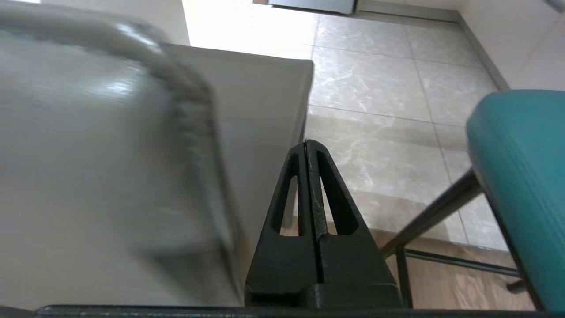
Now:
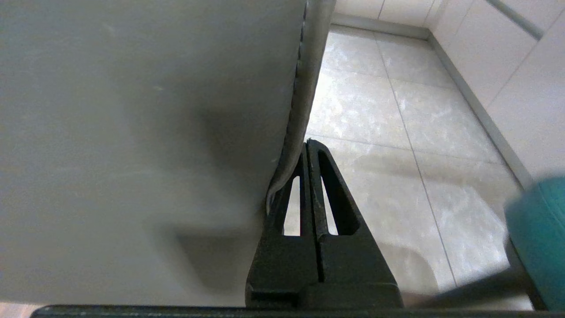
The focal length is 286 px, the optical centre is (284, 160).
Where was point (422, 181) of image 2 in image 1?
[440, 149]
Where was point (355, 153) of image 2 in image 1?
[378, 125]
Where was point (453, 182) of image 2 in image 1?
hidden
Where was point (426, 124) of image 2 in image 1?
[449, 100]
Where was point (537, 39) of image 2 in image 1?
[562, 11]
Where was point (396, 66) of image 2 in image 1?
[422, 48]
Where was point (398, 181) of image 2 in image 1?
[418, 149]
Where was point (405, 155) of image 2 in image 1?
[426, 127]
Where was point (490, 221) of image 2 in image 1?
hidden
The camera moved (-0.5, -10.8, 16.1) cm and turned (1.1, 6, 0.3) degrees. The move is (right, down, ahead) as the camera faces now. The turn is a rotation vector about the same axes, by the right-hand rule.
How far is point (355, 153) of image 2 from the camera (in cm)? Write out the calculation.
In image 1: (378, 125)
Lens distortion: small
With the camera's turn undone = (378, 125) rotated by (-1.1, -6, -0.3) degrees = (345, 131)
Parallax in y = 131 - 153 = -22 px
Pixels from centre = 131 - 160 = -29 px
Depth = (focal length * move down - pixels from centre * move ahead) / parallax = (286 * (-10.8) - (-29) * 16.1) / (-22) = (-3088.8 - (-466.9)) / (-22) = -2621.9 / (-22) = 119.2 cm
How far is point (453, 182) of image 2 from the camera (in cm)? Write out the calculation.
In image 1: hidden, so can't triangulate
Estimated depth ≈ 115.1 cm
